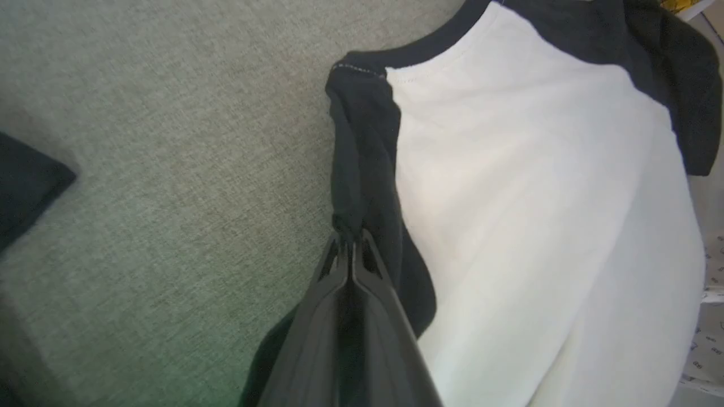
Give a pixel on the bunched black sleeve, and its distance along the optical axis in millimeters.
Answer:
(362, 169), 140 millimeters

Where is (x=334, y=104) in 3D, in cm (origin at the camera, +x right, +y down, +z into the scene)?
(-1.3, -4.9, 14.7)

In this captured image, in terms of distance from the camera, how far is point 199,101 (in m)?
0.136

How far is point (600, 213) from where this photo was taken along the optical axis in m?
0.187

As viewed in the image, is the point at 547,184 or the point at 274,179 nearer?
the point at 274,179

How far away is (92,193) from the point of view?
11.3cm

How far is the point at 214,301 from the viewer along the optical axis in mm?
114

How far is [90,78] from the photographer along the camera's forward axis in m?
0.127

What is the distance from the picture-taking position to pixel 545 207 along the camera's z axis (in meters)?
0.177

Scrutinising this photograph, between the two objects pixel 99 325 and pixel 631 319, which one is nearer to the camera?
pixel 99 325

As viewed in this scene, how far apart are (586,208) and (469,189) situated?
0.094m

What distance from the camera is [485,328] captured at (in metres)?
0.144

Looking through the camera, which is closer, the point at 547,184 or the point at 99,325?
the point at 99,325

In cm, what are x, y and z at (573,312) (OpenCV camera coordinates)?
(12.8, 6.9, 16.1)

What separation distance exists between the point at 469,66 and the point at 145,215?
0.682 ft

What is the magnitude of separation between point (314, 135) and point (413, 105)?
0.065 meters

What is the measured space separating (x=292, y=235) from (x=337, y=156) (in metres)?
0.044

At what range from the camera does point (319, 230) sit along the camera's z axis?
133 millimetres
